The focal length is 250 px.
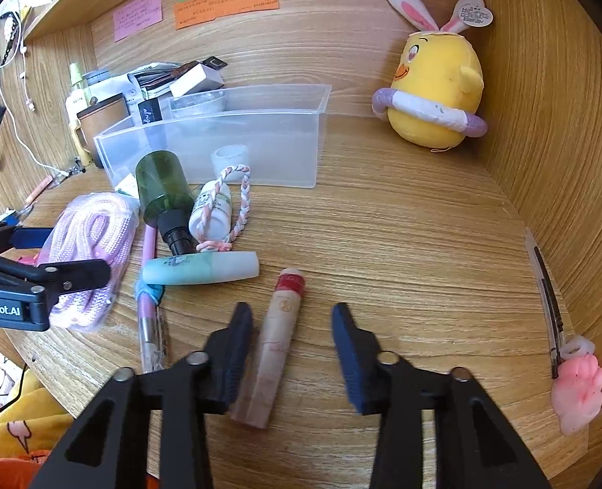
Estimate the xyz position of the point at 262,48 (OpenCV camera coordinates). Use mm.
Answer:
(-62, -344, 342)

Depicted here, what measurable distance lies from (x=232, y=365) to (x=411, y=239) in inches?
5.91

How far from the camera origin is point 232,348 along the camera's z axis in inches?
3.27

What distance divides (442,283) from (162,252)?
0.198 m

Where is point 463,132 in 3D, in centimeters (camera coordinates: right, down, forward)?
(18.4, -12.6, 22.1)

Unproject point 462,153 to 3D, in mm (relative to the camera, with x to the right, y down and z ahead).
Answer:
(241, -135, 303)

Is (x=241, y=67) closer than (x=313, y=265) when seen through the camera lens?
No

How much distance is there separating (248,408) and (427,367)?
8.8 centimetres

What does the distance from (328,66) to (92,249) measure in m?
0.423

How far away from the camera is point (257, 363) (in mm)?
104

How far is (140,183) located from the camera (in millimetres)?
161

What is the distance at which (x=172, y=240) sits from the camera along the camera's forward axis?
0.154 meters

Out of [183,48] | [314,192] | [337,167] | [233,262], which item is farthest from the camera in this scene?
[183,48]

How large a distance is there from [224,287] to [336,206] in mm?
110

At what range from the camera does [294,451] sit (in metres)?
0.081

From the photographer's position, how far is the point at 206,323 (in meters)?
0.129

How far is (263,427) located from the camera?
87 millimetres

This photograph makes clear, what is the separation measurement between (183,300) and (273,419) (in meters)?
0.088

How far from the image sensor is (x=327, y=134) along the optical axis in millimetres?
331

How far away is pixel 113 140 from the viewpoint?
20.2 cm

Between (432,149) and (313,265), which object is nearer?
(313,265)

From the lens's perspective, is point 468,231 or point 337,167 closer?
point 468,231

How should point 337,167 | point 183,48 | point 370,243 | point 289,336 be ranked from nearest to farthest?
1. point 289,336
2. point 370,243
3. point 337,167
4. point 183,48
